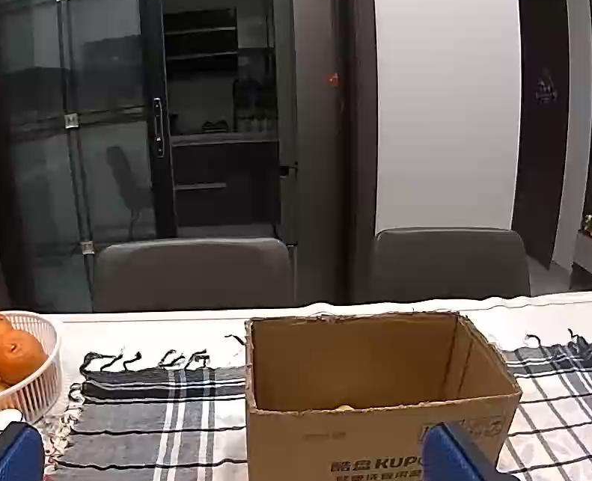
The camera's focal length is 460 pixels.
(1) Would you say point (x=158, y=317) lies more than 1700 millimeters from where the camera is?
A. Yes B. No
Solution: B
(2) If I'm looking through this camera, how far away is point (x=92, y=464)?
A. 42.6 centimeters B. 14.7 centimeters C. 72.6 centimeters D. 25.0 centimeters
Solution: A
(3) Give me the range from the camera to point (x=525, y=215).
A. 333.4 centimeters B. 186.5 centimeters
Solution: A
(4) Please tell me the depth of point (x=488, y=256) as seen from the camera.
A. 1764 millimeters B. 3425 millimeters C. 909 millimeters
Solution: C
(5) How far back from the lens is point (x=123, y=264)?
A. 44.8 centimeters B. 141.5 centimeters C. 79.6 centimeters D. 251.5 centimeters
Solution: C
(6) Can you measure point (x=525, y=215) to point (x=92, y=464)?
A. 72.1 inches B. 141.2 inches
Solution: B
